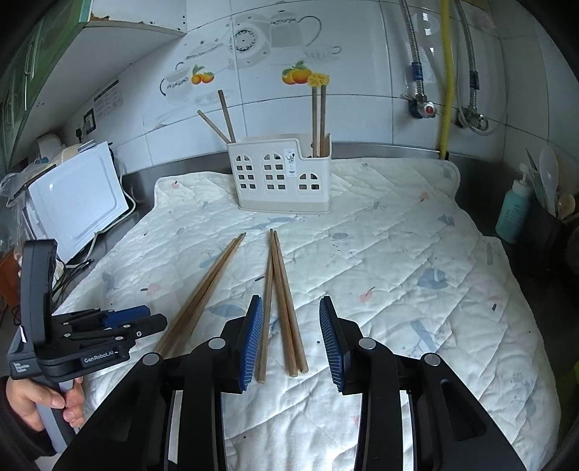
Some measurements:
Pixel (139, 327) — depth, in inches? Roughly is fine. 6 in
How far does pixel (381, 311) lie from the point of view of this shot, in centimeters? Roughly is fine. 22 cm
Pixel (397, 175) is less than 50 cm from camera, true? Yes
